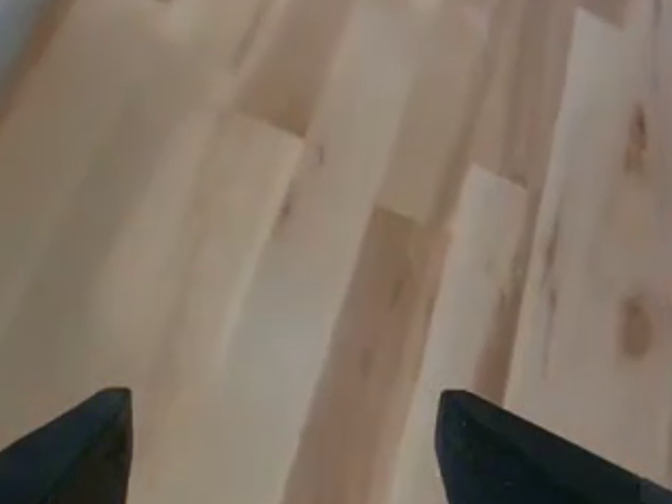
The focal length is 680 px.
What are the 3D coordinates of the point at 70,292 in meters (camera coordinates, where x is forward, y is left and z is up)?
(0.276, 0.112, -0.017)

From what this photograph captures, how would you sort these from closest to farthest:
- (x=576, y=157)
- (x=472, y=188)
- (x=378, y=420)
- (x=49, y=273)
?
(x=49, y=273), (x=378, y=420), (x=472, y=188), (x=576, y=157)

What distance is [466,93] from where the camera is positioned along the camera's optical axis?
397mm

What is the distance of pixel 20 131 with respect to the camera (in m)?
0.298

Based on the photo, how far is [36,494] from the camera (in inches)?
2.53

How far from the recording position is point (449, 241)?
35.3cm

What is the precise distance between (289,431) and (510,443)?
209mm

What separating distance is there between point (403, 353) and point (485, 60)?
0.187 metres

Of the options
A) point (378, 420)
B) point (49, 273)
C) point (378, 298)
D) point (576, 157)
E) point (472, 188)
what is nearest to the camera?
point (49, 273)

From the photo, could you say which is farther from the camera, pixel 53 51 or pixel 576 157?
pixel 576 157

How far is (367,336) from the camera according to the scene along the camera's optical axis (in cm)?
31.7

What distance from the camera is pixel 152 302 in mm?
287

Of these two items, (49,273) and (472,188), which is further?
(472,188)

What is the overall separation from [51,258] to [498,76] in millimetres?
267

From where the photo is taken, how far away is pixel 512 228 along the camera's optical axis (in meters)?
0.370

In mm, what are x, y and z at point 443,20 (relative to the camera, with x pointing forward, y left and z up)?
(414, -59, 132)

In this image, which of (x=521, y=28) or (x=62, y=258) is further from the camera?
(x=521, y=28)

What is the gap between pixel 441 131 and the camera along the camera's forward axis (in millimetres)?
380

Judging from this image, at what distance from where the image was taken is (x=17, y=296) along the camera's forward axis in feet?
0.878

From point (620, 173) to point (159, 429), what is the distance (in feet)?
0.960

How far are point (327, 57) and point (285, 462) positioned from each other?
213 millimetres

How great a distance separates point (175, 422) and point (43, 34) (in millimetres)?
199

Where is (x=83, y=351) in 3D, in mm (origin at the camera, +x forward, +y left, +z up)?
(268, 104, -41)
